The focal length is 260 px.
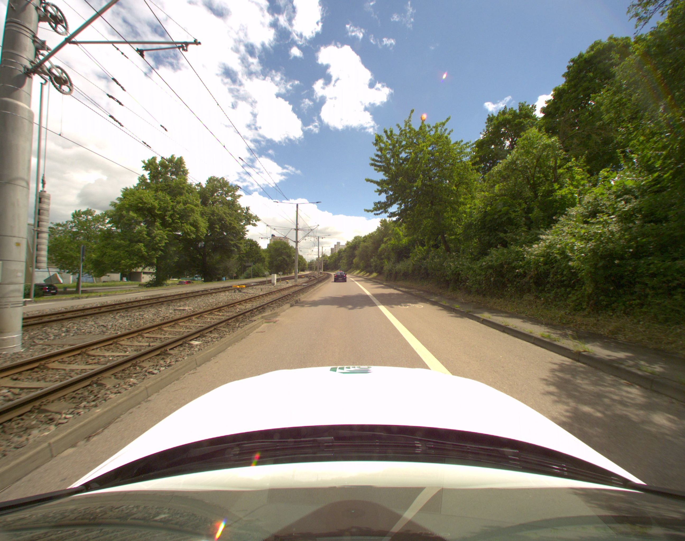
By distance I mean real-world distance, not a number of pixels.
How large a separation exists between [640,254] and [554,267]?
1703 mm

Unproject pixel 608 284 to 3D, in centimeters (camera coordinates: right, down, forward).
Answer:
(628, 38, 616)

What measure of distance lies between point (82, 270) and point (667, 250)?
5392 cm

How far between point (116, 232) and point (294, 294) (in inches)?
706

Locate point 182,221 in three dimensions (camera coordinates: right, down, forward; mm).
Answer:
(-15423, -4393, 24018)

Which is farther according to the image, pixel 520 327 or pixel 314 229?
pixel 314 229

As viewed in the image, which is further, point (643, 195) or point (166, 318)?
point (166, 318)

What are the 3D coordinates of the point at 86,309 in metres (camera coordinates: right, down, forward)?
(-9.69, 1.50, 9.54)

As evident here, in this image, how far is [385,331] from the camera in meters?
6.49

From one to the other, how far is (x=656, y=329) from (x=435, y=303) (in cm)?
669

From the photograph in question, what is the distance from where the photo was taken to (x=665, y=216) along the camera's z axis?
523cm

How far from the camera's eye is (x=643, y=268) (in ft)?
17.0

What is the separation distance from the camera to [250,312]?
944 cm

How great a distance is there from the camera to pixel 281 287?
80.2ft

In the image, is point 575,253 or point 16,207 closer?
point 16,207

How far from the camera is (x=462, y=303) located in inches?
404

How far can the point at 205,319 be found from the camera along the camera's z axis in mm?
8415

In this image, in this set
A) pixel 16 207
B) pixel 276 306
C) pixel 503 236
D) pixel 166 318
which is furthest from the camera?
pixel 276 306

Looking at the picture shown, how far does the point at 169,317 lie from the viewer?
8366 mm

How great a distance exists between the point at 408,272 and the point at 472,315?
1638cm

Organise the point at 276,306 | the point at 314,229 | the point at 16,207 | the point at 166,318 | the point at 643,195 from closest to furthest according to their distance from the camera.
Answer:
the point at 16,207 → the point at 643,195 → the point at 166,318 → the point at 276,306 → the point at 314,229

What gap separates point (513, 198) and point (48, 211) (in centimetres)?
1535

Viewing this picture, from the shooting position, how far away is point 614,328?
5.26 m
